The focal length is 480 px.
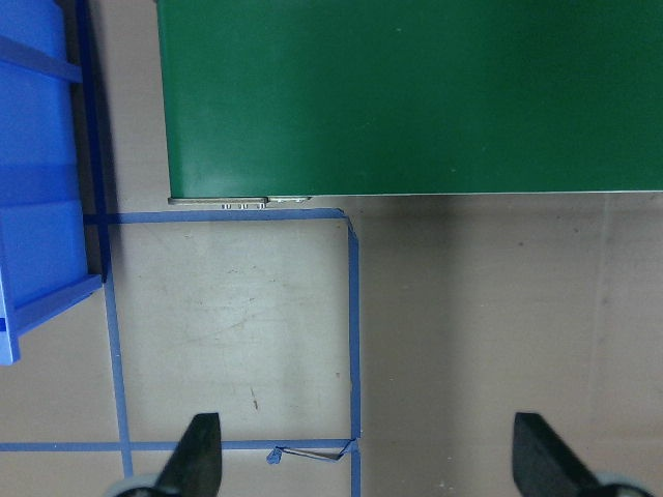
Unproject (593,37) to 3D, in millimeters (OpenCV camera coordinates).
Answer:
(197, -162, 364)

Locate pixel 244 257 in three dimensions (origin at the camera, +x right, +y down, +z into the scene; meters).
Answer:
(-0.086, 0.007, 0.465)

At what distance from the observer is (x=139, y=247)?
464 millimetres

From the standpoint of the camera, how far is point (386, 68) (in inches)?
14.51

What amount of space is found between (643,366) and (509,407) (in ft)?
0.46

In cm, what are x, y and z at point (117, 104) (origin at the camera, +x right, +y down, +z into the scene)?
(-19.9, -13.4, 44.0)

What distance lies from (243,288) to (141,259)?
103mm

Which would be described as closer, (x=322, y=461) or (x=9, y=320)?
(x=9, y=320)

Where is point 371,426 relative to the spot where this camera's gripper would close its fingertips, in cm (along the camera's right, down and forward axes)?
(2.6, 12.4, 33.5)

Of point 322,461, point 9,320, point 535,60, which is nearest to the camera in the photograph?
point 9,320

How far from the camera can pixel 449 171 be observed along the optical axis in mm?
381

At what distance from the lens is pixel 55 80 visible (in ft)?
1.34

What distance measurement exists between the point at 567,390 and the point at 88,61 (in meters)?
0.56

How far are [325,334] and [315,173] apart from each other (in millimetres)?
175

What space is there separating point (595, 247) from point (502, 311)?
10.6cm

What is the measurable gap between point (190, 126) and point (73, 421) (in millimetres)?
338

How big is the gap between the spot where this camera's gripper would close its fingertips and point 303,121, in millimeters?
270

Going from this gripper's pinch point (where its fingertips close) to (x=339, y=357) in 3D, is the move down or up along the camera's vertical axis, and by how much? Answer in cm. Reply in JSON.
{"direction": "down", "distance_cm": 5.0}

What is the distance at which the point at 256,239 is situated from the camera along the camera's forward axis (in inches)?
18.18

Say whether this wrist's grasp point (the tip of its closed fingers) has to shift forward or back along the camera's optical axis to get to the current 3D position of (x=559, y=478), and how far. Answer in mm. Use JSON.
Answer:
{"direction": "back", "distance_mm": 45}

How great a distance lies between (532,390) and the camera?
489 millimetres

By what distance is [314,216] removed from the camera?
458mm

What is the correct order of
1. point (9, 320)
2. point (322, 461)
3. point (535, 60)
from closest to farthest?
point (9, 320) → point (535, 60) → point (322, 461)

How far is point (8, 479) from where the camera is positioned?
50.8cm

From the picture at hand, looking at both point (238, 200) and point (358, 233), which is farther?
point (358, 233)

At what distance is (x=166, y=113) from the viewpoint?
0.38 metres

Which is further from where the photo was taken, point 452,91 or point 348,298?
point 348,298
